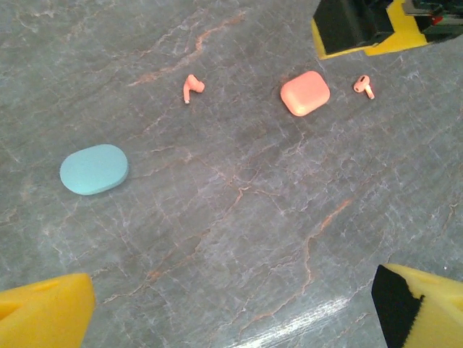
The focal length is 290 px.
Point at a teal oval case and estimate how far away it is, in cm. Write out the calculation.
Pixel: (94, 170)
Endpoints: (61, 181), (126, 159)
Apparent size = sqrt((126 - 61)^2 + (181 - 159)^2) = 69 px
Real size: about 5.9 cm
Distance = focal length * real size / apparent size = 290 * 5.9 / 69 = 24.8 cm
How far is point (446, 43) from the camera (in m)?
0.440
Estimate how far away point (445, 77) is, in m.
0.424
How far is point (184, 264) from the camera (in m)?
0.284
